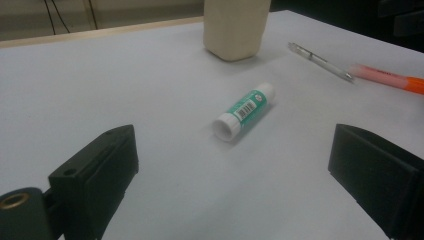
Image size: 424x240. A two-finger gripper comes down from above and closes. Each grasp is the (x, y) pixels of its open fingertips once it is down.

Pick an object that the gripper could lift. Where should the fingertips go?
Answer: [[223, 102], [267, 136]]

